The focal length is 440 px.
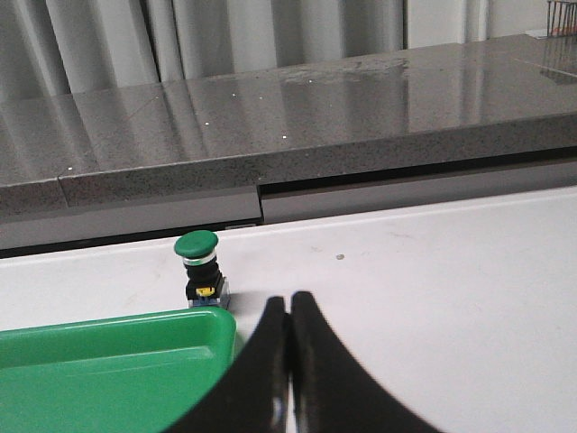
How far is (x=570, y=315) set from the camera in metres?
0.362

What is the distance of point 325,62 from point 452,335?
0.801 metres

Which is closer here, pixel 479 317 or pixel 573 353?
pixel 573 353

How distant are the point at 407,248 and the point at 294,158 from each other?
16.1cm

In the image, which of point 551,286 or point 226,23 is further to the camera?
point 226,23

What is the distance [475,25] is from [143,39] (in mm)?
761

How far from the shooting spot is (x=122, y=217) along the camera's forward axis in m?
0.552

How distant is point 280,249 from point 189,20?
2.367 feet

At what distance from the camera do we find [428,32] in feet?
3.383

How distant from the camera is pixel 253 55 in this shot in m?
1.075

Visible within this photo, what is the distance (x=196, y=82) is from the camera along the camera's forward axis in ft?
3.287

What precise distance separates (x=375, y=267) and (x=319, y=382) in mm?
389

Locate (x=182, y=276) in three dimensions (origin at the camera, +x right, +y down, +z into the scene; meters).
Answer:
(-0.112, 0.076, 0.482)

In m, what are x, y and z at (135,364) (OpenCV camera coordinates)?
(-0.125, 0.132, 0.372)

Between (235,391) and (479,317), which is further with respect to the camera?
(479,317)

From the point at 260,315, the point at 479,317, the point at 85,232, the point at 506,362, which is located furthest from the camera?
the point at 85,232

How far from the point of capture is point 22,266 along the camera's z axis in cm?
54.2

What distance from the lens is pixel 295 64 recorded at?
1099 mm

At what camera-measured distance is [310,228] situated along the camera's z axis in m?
0.540

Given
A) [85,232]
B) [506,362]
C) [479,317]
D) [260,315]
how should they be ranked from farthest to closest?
[85,232] → [260,315] → [479,317] → [506,362]

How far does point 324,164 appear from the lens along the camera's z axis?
518 mm

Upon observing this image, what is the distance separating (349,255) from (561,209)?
252 mm

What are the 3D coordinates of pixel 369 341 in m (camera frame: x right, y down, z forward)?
(0.068, 0.110, 0.363)
